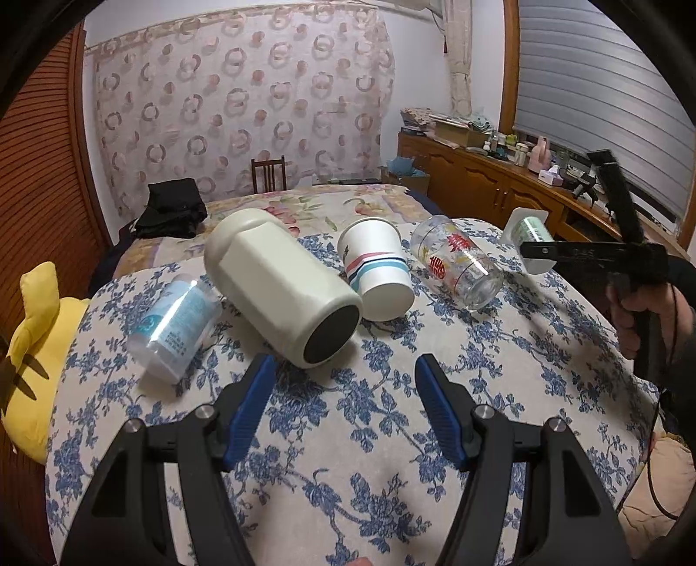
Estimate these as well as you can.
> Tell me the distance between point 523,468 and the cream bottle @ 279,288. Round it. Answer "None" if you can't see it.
22 centimetres
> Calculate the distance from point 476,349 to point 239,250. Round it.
22 centimetres
